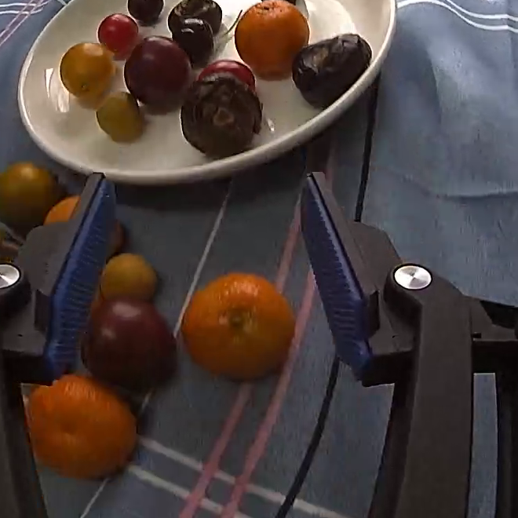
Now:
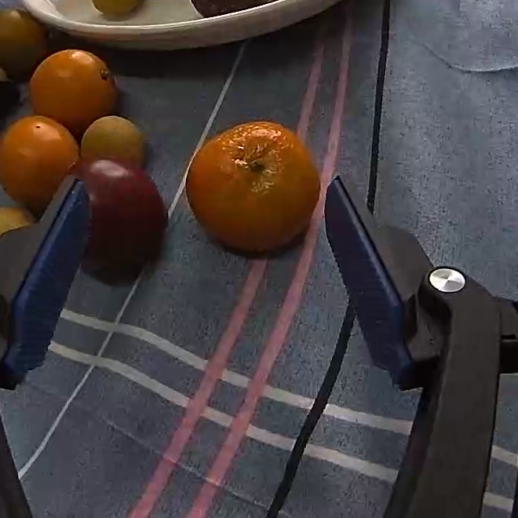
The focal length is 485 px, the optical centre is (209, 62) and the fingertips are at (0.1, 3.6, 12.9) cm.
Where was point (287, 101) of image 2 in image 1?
[275, 234]
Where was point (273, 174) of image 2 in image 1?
[252, 329]
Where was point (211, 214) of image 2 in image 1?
[203, 356]
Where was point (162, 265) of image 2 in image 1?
[166, 390]
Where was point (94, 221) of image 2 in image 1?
[112, 354]
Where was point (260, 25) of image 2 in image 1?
[247, 164]
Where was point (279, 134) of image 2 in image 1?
[259, 290]
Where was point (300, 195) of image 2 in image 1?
[276, 343]
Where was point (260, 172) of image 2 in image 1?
[241, 328]
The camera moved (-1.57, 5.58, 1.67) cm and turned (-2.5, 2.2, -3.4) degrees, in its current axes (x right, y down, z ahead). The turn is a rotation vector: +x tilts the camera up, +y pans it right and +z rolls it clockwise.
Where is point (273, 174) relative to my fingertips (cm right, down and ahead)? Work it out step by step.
Same point in image 1: (252, 329)
Lens distortion: too large to triangulate
Estimated depth ≈ 14.3 cm
Right of the camera = (x − centre x) × depth ÷ focal length = (273 − 209) × 14.3 ÷ 485 = 1.9 cm
Down from the camera = (y − centre y) × depth ÷ focal length = (174 − 62) × 14.3 ÷ 485 = 3.3 cm
Offset = (right, down, depth) − fingertips = (1.9, 3.3, 14.3) − (0.1, 3.6, 12.9) = (1.8, -0.3, 1.4) cm
Between the fingers? maybe
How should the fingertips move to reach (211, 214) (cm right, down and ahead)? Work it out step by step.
Same point in image 1: (203, 356)
Lens distortion: too large to triangulate
Estimated depth ≈ 14.6 cm
Right of the camera = (x − centre x) × depth ÷ focal length = (211 − 209) × 14.6 ÷ 485 = 0.1 cm
Down from the camera = (y − centre y) × depth ÷ focal length = (214 − 62) × 14.6 ÷ 485 = 4.6 cm
Offset = (right, down, depth) − fingertips = (0.1, 4.6, 14.6) − (0.1, 3.6, 12.9) = (0.0, 1.0, 1.7) cm
Between the fingers? maybe
